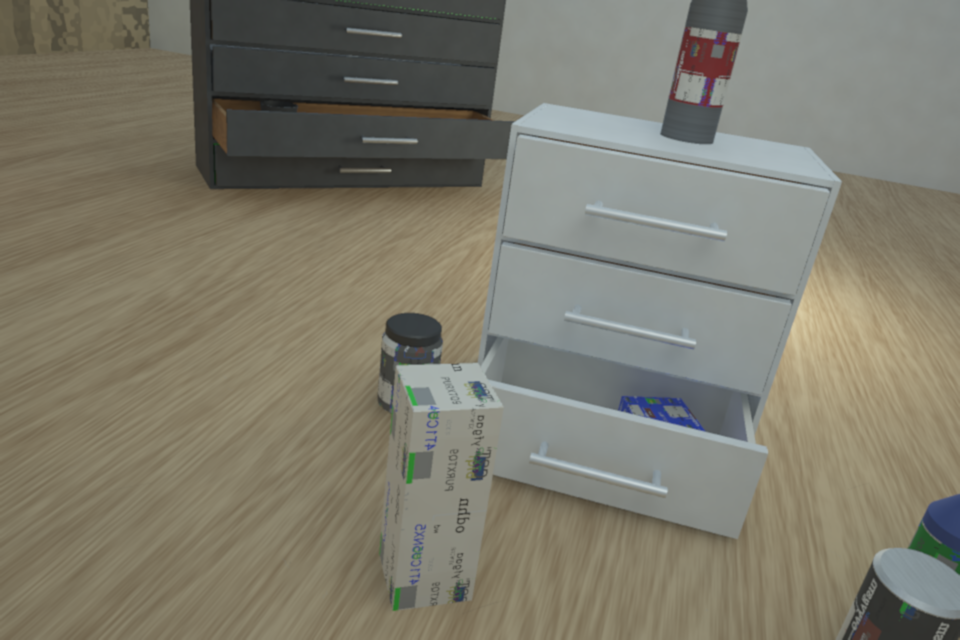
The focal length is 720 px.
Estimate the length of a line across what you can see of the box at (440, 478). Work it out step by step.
Real size: about 21.3 cm
Opposite edges: (430, 605), (451, 364)
Size in pixels = sqrt((451 - 430)^2 + (605 - 364)^2) = 242 px
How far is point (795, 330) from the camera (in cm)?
130.6
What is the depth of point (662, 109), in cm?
298.2
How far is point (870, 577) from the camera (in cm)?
58.9
